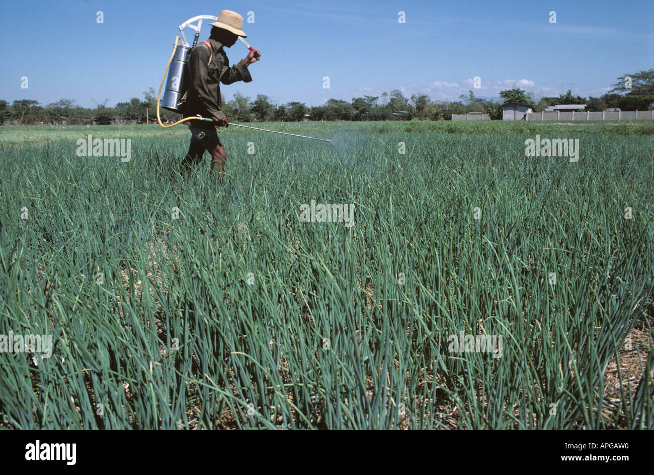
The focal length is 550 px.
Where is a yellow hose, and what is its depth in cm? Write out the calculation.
Position in the image: (162, 85)
Endpoints: (169, 128), (176, 36)
Size in the image = √((176 − 169)² + (128 − 36)²) = 92 px
Actual size ≈ 76.4 cm
Distance from the camera = focal length × actual size / size in the image = 550 × 76.4 / 92 = 456.7 cm
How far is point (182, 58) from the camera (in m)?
4.61
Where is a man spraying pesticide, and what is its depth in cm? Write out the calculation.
Position in the image: (204, 84)
Endpoints: (198, 161), (212, 16)
Size in the image = √((212 − 198)² + (161 − 16)²) = 146 px
Actual size ≈ 123.8 cm
Distance from the camera = focal length × actual size / size in the image = 550 × 123.8 / 146 = 466.4 cm
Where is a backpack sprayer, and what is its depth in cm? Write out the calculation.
Position in the image: (178, 78)
Endpoints: (171, 54), (323, 140)
Size in the image = √((323 − 171)² + (140 − 54)²) = 175 px
Actual size ≈ 146.2 cm
Distance from the camera = focal length × actual size / size in the image = 550 × 146.2 / 175 = 459.5 cm
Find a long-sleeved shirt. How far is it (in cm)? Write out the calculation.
Position in the image: (209, 82)
Endpoints: (196, 126), (220, 42)
Size in the image = √((220 − 196)² + (126 − 42)²) = 87 px
Actual size ≈ 73.7 cm
Distance from the camera = focal length × actual size / size in the image = 550 × 73.7 / 87 = 465.9 cm
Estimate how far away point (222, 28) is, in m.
4.58
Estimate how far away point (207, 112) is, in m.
4.70
